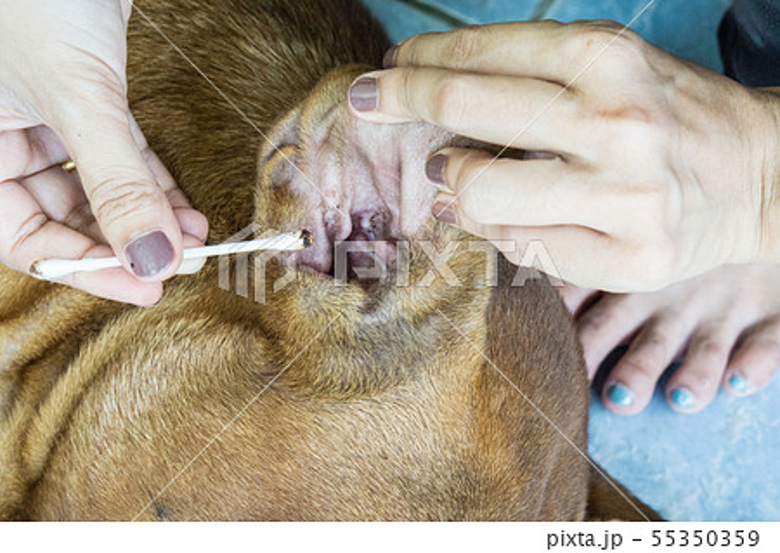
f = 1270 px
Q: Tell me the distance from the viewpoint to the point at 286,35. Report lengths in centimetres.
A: About 41.3 centimeters
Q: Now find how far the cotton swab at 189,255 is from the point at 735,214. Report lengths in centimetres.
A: About 14.3 centimeters
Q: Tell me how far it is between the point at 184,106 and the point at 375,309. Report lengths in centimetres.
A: About 10.4 centimeters
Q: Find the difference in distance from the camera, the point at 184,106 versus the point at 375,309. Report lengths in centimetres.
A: About 6.0 centimeters
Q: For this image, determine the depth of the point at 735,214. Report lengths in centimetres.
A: About 33.5 centimeters
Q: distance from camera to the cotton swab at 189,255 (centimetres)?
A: About 32.2 centimeters
